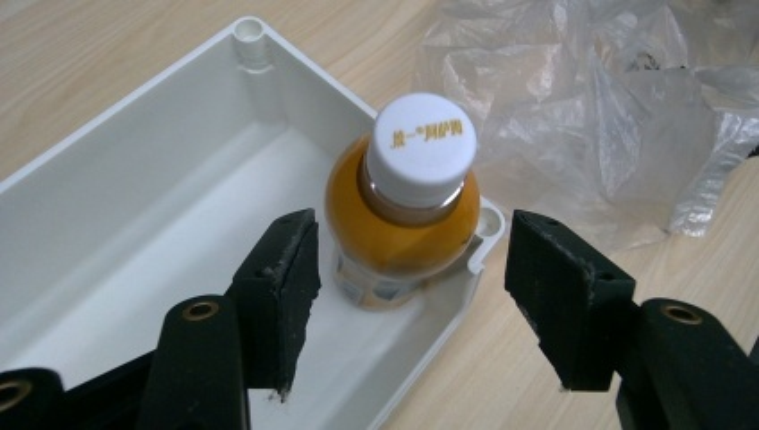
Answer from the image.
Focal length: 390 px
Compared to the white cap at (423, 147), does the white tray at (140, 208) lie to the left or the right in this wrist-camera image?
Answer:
left
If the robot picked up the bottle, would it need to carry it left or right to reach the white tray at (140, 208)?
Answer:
left
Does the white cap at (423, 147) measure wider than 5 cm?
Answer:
no
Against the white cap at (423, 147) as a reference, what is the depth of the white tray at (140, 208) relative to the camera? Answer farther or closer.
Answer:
farther
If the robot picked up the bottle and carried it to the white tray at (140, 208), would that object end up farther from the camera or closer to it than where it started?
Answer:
farther
